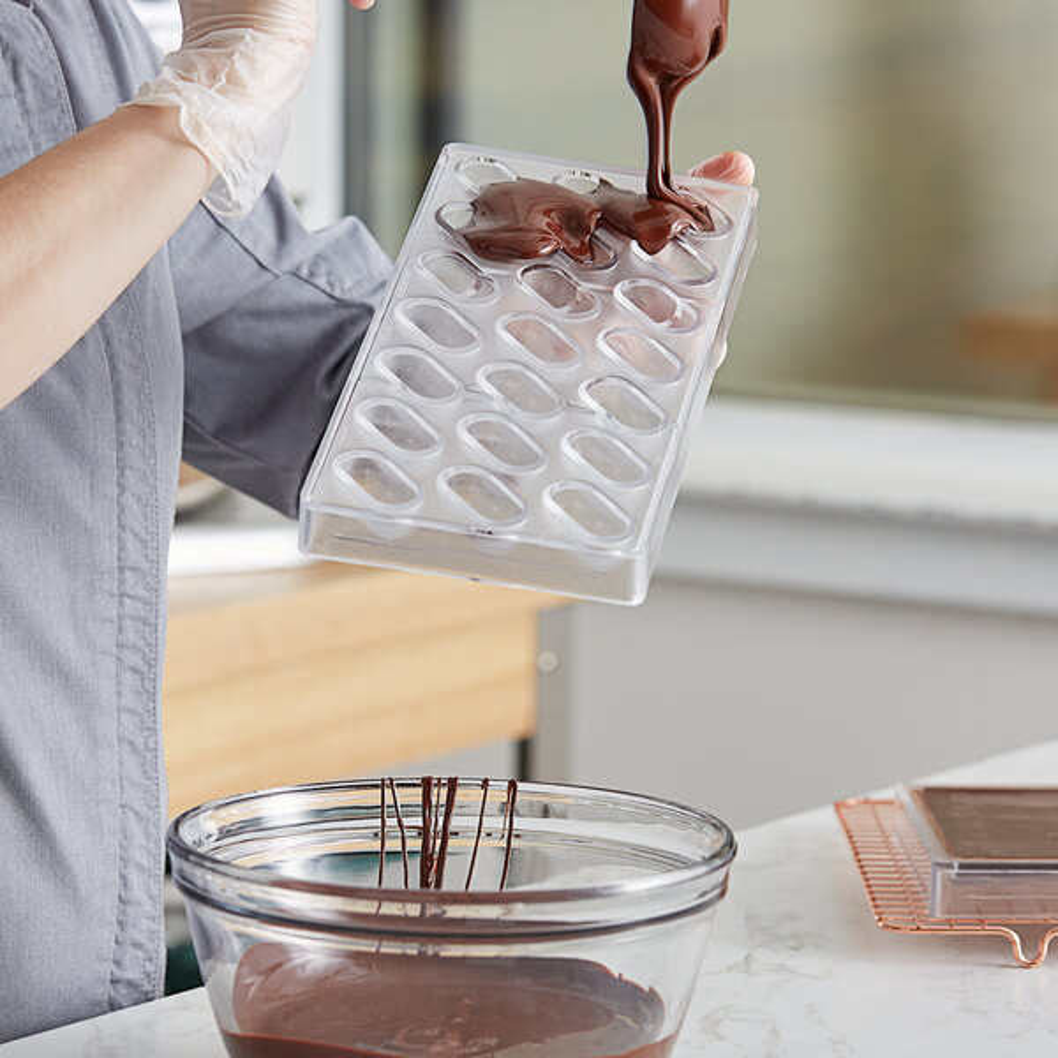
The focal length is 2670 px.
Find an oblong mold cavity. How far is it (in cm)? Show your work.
Pixel: (522, 388)
Edges: (484, 367), (561, 409)
Apparent span = √((561 − 484)² + (409 − 367)²) = 88 px
Physical span ≈ 3.6 cm
Depth = focal length × physical span / apparent span = 2670 × 3.6 / 88 = 109.2 cm
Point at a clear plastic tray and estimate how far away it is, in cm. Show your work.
Pixel: (528, 395)
Edges: (369, 561), (722, 184)
Apparent span = √((722 − 369)² + (561 − 184)²) = 516 px
Physical span ≈ 20.6 cm
Depth = focal length × physical span / apparent span = 2670 × 20.6 / 516 = 106.6 cm
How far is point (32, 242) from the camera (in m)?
1.086
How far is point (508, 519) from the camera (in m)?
1.025
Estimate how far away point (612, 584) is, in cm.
102.2
